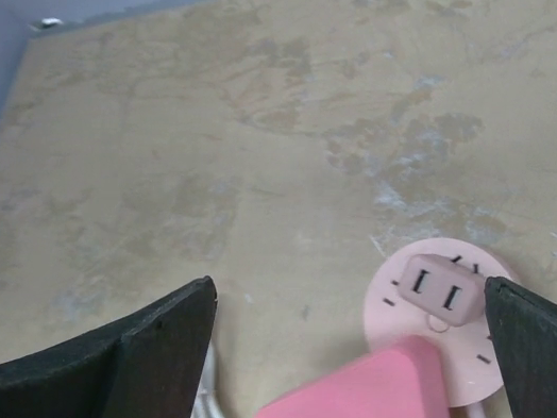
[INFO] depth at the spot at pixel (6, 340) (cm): 50.4
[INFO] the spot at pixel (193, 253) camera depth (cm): 42.3
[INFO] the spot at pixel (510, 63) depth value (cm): 33.1
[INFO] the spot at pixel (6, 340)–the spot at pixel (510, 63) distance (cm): 53.4
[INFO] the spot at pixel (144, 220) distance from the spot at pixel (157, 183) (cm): 3.8
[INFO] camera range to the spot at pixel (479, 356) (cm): 24.8
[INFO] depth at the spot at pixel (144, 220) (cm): 46.6
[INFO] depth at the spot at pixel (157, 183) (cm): 47.5
